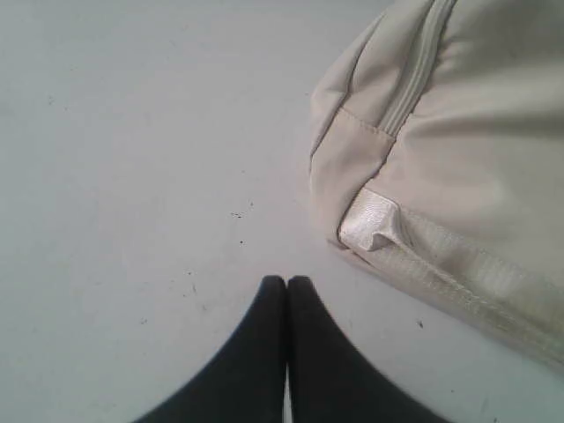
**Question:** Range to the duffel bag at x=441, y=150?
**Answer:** ~25.9 centimetres

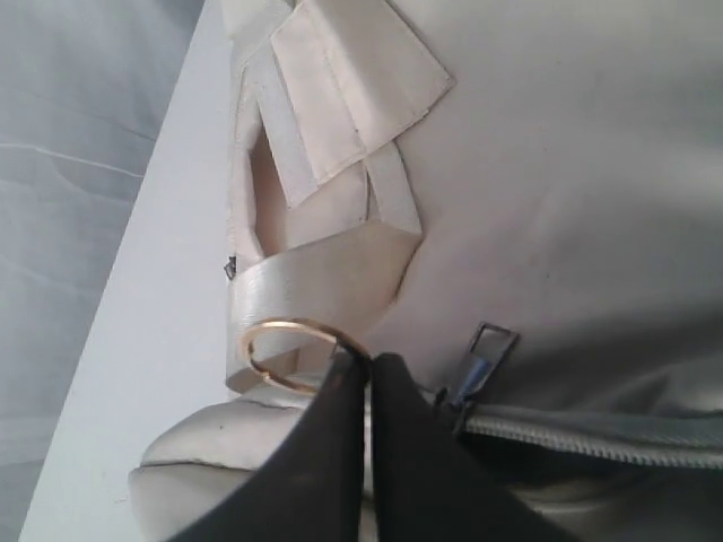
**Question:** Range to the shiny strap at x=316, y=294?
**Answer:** ~23.1 centimetres

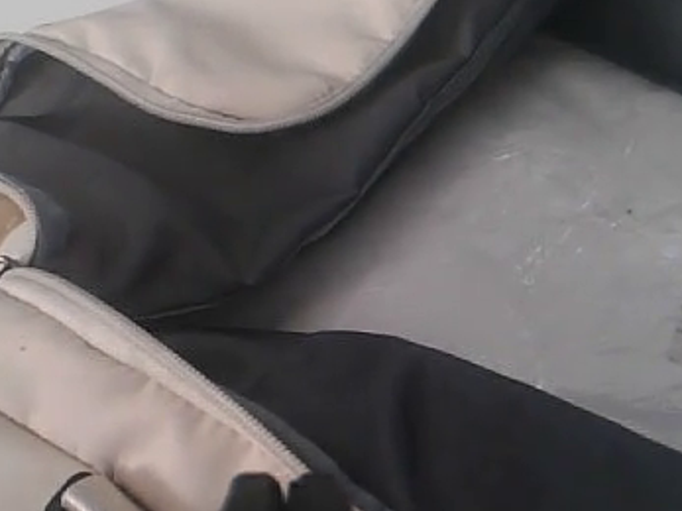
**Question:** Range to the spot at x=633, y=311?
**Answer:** ~37.3 centimetres

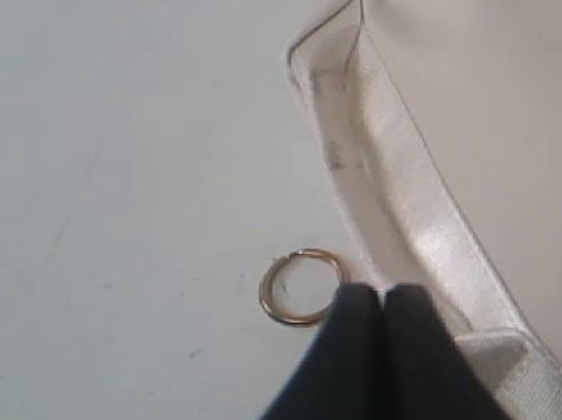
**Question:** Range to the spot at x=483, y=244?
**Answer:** ~21.4 centimetres

